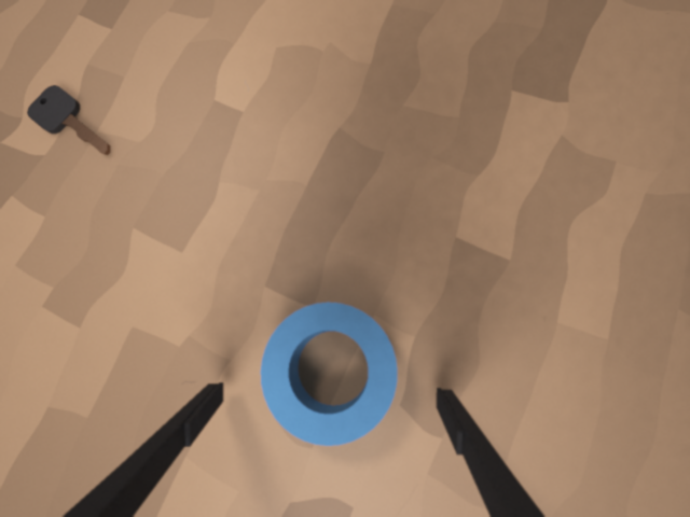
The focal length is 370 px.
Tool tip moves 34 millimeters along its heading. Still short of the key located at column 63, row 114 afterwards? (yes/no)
yes
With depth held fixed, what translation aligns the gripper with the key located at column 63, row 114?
148 millimeters to the left and 131 millimeters up
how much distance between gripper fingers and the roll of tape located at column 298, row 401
16 millimeters
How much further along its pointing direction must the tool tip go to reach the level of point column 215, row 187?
39 millimeters
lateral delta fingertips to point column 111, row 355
104 millimeters to the left
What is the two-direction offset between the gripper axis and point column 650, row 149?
149 millimeters to the right and 107 millimeters up
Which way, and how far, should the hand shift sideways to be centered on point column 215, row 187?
60 millimeters to the left
